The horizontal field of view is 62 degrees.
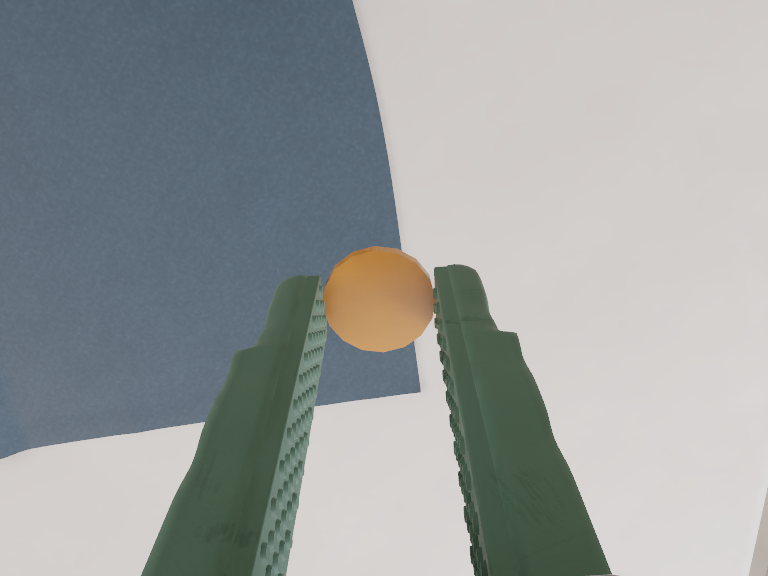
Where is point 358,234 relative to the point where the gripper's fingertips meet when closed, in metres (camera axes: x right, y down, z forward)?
(-0.012, -0.030, 0.158)

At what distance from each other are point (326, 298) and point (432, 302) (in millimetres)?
27

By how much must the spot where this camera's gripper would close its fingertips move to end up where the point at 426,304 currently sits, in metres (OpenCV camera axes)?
(0.012, 0.001, -0.003)

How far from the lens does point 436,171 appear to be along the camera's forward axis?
1.032ft

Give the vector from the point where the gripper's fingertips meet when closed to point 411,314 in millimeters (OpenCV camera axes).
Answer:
(8, 4, -2)

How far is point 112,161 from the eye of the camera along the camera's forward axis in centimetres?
31.1

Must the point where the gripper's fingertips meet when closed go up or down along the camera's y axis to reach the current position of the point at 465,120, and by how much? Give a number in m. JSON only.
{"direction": "up", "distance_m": 0.082}

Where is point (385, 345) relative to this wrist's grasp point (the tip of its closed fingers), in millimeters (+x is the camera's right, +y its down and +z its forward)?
(2, 12, 2)

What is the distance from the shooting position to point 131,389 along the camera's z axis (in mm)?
365

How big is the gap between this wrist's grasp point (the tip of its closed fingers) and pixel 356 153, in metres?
0.157

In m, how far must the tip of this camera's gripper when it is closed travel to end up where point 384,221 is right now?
0.159

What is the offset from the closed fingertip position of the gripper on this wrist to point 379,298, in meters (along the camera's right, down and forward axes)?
(0.000, 0.000, -0.004)

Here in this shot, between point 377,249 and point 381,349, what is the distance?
0.028m

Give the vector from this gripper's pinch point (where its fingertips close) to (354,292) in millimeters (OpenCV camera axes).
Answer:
(-6, -2, -4)

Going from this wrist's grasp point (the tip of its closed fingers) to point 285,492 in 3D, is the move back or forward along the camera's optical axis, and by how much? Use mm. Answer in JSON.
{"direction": "back", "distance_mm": 67}

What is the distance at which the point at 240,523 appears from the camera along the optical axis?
8.7 cm

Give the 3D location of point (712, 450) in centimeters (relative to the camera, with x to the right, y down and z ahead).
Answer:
(19.6, 9.7, 38.4)

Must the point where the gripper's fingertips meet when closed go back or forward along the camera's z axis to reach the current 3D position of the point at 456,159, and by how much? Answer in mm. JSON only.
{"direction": "forward", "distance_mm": 144}

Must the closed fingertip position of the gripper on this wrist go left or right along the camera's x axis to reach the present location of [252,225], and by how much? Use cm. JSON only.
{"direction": "left", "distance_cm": 6.5}

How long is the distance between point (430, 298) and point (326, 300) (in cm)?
2.7
